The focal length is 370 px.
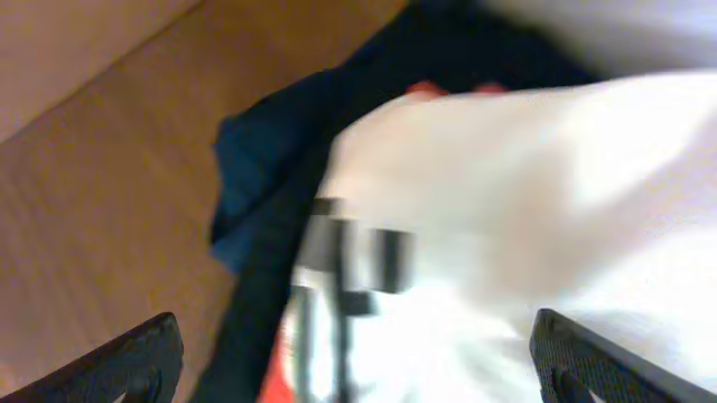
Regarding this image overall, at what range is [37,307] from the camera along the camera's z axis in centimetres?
24.0

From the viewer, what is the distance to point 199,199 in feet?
0.85

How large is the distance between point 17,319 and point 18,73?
171mm

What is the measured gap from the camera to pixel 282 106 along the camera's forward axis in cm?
23.4

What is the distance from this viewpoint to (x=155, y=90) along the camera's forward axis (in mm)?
283

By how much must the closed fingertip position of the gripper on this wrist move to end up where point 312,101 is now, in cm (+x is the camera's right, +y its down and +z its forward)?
(-3.0, -9.9, 13.8)

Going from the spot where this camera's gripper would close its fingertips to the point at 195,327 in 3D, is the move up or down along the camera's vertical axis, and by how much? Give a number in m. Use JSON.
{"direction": "down", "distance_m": 0.048}

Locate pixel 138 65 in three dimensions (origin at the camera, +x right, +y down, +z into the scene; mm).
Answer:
(-178, -110, 288)

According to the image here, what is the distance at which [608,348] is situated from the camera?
7.1cm

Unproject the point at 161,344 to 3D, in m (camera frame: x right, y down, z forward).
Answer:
(-0.047, 0.034, 0.086)

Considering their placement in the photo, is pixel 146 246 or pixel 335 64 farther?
pixel 335 64

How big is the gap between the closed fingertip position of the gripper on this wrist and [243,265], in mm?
136

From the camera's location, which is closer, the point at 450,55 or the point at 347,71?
the point at 450,55

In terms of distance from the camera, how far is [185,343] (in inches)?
9.27

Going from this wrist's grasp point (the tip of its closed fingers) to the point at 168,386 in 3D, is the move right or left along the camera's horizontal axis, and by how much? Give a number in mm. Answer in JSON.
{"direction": "left", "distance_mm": 46}

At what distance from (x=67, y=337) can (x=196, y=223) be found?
10.8cm

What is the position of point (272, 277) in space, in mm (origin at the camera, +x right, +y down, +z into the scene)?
(-47, 40, 193)

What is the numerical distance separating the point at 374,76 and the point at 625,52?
15.2cm

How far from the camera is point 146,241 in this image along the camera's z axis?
0.25m

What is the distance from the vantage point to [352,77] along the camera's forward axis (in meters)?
0.23

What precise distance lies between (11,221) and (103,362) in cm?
27.4

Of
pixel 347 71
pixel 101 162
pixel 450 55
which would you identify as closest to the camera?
pixel 450 55

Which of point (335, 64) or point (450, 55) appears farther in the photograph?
point (335, 64)

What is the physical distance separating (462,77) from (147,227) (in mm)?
230

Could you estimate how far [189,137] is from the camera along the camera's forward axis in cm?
27.3

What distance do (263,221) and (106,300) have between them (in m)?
0.13

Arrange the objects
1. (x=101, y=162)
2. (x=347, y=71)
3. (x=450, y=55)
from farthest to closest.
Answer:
(x=101, y=162) → (x=347, y=71) → (x=450, y=55)
